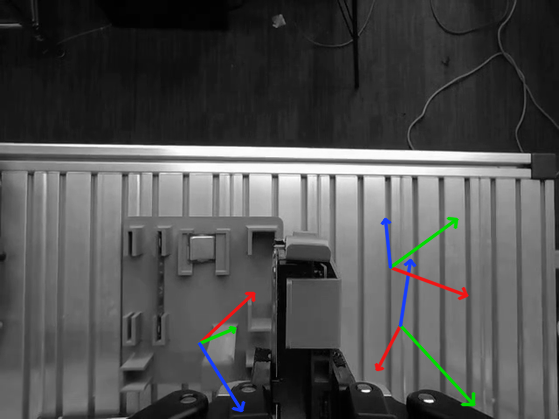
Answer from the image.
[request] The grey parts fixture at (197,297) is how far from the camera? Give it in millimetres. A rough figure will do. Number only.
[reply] 445
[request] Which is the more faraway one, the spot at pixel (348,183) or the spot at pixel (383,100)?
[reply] spot at pixel (383,100)
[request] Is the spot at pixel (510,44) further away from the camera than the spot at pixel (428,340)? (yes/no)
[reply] yes
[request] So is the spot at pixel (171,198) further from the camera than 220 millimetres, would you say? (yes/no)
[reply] yes
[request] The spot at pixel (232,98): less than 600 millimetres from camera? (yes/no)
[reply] no
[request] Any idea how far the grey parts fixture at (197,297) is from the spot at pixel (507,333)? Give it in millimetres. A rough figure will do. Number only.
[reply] 439
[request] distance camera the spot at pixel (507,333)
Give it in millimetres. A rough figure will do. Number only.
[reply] 488
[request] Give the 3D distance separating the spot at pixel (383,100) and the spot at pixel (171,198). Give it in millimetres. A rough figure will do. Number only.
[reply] 1120
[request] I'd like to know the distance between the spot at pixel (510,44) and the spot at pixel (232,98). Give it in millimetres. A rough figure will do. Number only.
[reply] 1158
